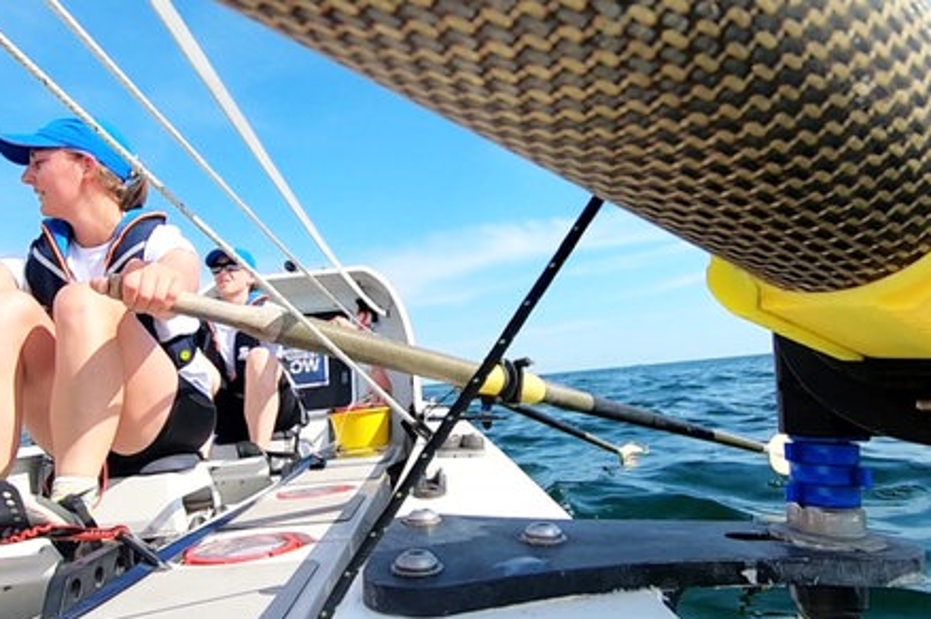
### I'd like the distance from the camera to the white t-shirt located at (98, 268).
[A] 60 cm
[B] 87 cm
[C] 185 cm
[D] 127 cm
C

